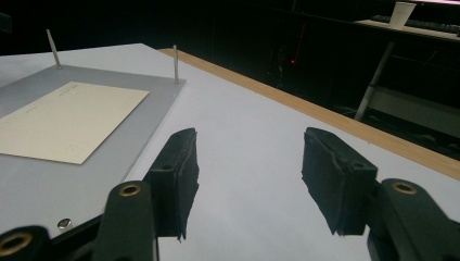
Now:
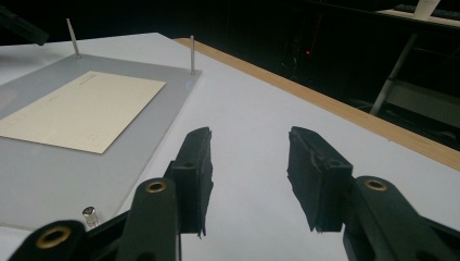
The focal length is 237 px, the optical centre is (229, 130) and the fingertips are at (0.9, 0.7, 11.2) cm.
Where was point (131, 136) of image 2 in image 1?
[113, 145]
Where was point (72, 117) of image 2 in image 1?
[50, 129]
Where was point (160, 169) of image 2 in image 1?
[141, 176]
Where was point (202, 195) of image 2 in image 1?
[181, 197]
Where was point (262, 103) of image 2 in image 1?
[246, 110]
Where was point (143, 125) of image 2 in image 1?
[125, 134]
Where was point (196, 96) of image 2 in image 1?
[180, 104]
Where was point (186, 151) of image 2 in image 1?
[165, 153]
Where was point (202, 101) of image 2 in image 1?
[186, 109]
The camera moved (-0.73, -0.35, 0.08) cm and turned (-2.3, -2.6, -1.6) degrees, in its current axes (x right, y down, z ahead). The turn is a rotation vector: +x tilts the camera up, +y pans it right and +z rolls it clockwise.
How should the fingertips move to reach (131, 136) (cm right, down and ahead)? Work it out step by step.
Match in image 1: (113, 145)
Lens distortion: small
Without the rotation = (113, 145) rotated by (2.3, 2.6, 1.6) degrees = (126, 132)
Shift in x = 126 - 131 = -5 px, too small to triangulate
Depth by eye: about 26.3 cm
Right of the camera = (x - centre x) * depth / focal length = (131 - 229) * 26.3 / 237 = -10.9 cm
Down from the camera = (y - centre y) * depth / focal length = (136 - 130) * 26.3 / 237 = 0.7 cm
From the fingertips = (right, down, depth) - fingertips = (-10.9, 0.7, 26.3) - (0.9, 0.7, 11.2) = (-11.8, 0.0, 15.1) cm
Would closing now pinch that exact spot? no
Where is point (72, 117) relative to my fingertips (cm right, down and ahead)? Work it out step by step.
Match in image 1: (50, 129)
Lens distortion: small
Without the rotation = (50, 129) rotated by (2.3, 2.6, 1.6) degrees = (66, 115)
Shift in x = 66 - 72 = -6 px, too small to triangulate
Depth by eye: about 27.7 cm
Right of the camera: about -18.6 cm
Down from the camera: about -1.4 cm
From the fingertips = (right, down, depth) - fingertips = (-18.6, -1.4, 27.7) - (0.9, 0.7, 11.2) = (-19.5, -2.1, 16.5) cm
Would closing now pinch that exact spot? no
